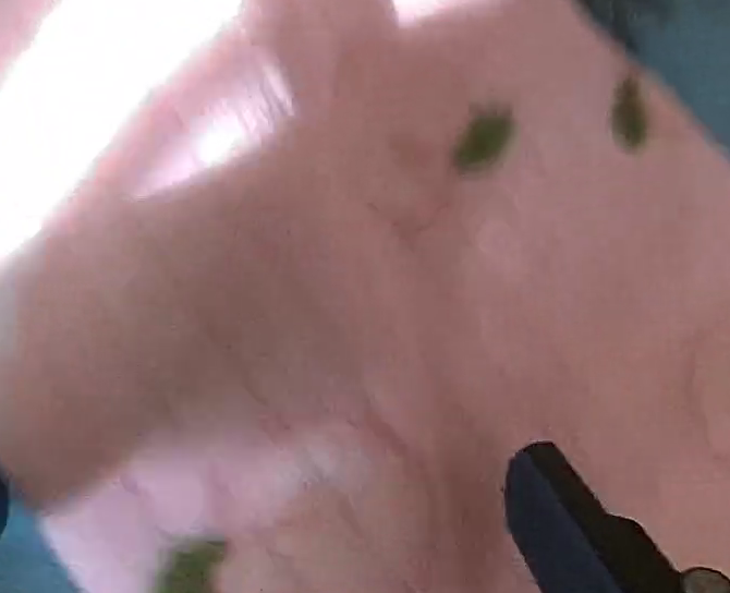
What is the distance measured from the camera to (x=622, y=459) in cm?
17.4

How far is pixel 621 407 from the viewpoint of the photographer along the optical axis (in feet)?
0.580

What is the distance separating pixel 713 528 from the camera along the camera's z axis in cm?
17.8

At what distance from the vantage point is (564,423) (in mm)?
171

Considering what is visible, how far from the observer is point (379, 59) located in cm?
17.2

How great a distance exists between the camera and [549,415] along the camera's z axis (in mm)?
170

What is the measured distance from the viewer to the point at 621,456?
17.4cm
